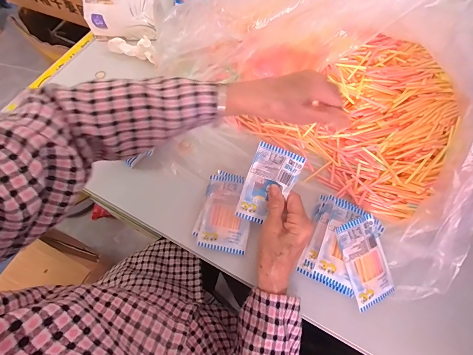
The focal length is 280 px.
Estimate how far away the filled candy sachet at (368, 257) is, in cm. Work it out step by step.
Edges: (356, 218), (380, 301)
Physical span ≈ 10.8 cm
Span in pixels = sqrt((380 - 356)^2 + (301 - 218)^2) = 86 px
Depth = focal length * physical span / span in pixels = 280 * 10.8 / 86 = 35.2 cm
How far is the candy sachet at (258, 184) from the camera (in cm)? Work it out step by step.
Edges: (283, 149), (255, 222)
Physical span ≈ 10.2 cm
Span in pixels = sqrt((283 - 255)^2 + (222 - 149)^2) = 78 px
Depth = focal length * physical span / span in pixels = 280 * 10.2 / 78 = 36.6 cm
